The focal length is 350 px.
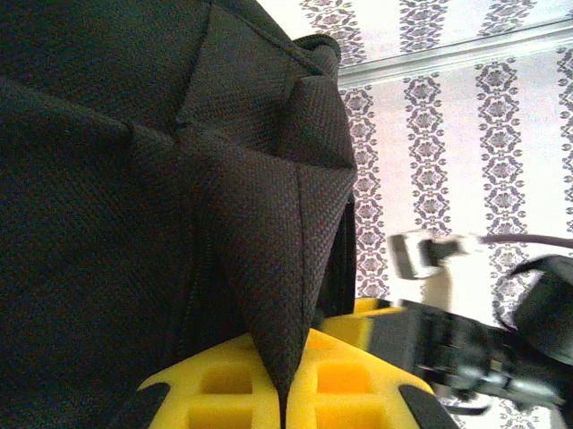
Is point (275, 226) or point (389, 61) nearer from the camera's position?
point (275, 226)

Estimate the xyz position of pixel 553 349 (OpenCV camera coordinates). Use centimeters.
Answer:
(19.7, 9.5, 25.1)

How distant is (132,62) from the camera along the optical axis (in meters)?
0.09

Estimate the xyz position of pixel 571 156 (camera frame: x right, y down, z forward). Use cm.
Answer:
(54.1, -11.3, 64.8)

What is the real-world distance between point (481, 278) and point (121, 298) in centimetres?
77.2

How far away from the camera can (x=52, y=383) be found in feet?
0.29

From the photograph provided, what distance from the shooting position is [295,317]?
0.231ft

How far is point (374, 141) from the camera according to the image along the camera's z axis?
0.76 metres

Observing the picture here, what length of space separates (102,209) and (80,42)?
0.04m

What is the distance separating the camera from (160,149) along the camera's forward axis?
9.0cm

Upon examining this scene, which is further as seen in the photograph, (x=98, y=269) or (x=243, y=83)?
(x=243, y=83)

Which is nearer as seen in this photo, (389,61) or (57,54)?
(57,54)

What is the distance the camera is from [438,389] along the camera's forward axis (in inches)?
9.83

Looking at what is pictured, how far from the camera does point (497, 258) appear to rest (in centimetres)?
69.9

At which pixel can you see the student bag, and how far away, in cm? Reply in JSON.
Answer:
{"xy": [134, 179], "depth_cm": 8.9}

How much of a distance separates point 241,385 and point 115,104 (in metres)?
0.07

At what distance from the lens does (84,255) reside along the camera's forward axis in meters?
0.09
